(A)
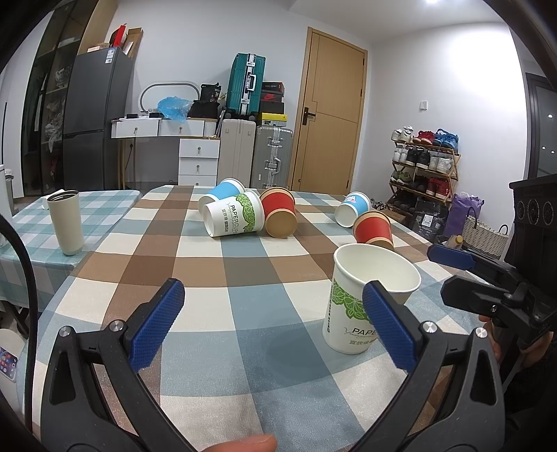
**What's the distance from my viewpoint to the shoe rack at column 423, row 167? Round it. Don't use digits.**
One hundred fifty-six centimetres

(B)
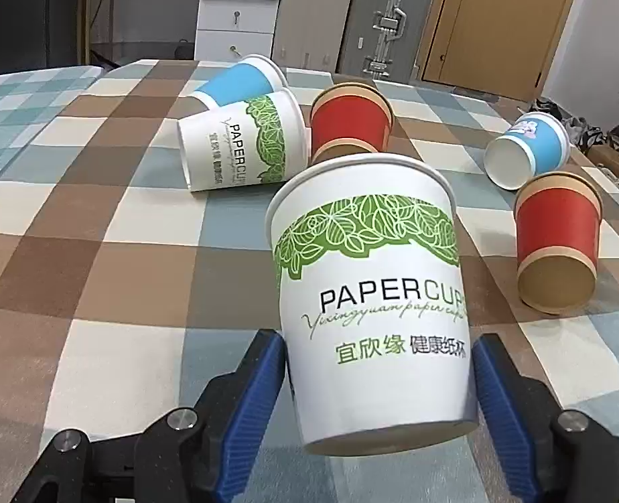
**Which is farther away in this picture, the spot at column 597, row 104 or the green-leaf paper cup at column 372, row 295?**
The spot at column 597, row 104

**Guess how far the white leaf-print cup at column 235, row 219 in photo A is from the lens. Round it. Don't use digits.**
Thirty-four centimetres

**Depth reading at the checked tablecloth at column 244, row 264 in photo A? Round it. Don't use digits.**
Twenty-nine centimetres

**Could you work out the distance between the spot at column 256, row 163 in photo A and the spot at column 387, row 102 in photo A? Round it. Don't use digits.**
Two hundred eight centimetres

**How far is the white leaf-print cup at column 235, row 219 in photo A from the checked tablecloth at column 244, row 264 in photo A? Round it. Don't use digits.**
Eight centimetres

